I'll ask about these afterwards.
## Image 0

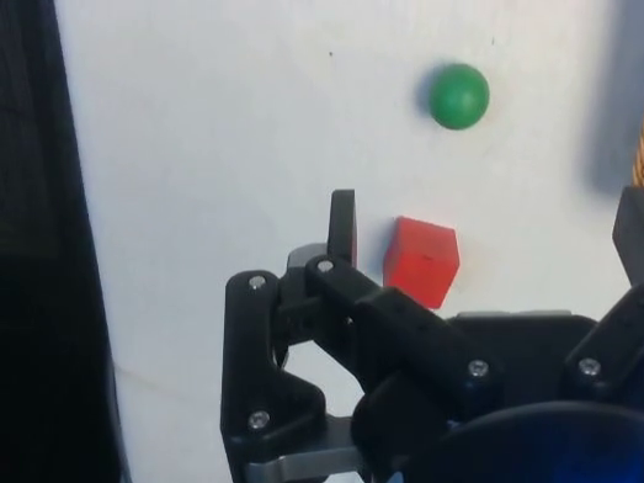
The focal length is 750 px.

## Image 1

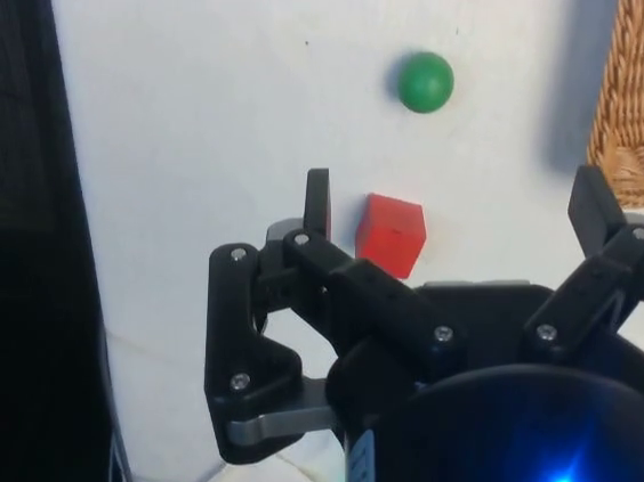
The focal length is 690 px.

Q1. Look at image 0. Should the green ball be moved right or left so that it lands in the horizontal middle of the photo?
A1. left

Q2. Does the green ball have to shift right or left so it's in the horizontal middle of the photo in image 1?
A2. left

